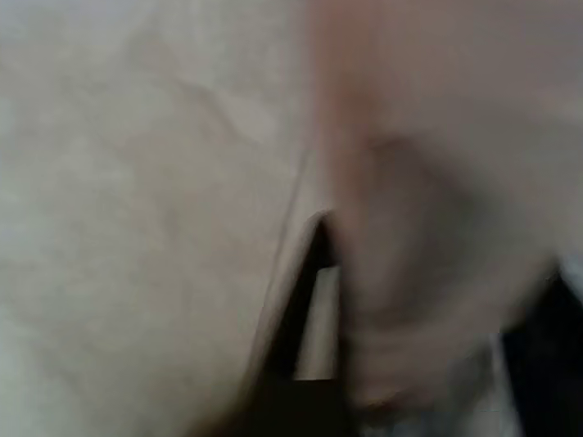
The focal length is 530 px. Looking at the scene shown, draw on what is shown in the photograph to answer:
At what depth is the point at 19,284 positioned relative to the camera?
0.513m

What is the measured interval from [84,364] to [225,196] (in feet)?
0.852

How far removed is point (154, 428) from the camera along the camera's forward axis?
0.610 meters

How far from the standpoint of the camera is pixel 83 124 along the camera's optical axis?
0.419 metres

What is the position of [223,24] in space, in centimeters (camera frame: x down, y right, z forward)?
(-12.8, -4.3, 36.5)

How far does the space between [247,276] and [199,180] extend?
10.0 cm

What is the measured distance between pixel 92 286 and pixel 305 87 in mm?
273

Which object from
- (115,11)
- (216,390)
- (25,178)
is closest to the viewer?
(115,11)

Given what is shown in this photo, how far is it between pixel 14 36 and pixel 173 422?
0.412 metres

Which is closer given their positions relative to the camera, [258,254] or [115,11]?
[115,11]

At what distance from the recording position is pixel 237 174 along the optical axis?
42.7 centimetres

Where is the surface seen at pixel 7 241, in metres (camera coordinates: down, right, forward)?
(0.021, -0.237, 0.487)

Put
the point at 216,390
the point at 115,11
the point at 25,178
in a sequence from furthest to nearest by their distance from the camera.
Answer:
1. the point at 216,390
2. the point at 25,178
3. the point at 115,11

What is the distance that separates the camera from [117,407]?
0.596 m

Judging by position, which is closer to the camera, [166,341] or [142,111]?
[142,111]

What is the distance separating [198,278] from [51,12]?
0.230 m

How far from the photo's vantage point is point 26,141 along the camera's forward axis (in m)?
0.432

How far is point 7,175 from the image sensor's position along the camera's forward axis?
1.479 feet

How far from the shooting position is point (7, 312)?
534 millimetres

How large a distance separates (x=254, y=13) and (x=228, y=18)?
1.8cm

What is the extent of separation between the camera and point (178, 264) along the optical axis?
48.1 centimetres

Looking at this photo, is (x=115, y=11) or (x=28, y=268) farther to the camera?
(x=28, y=268)

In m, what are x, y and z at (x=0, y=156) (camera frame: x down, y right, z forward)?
(-0.046, -0.219, 0.442)
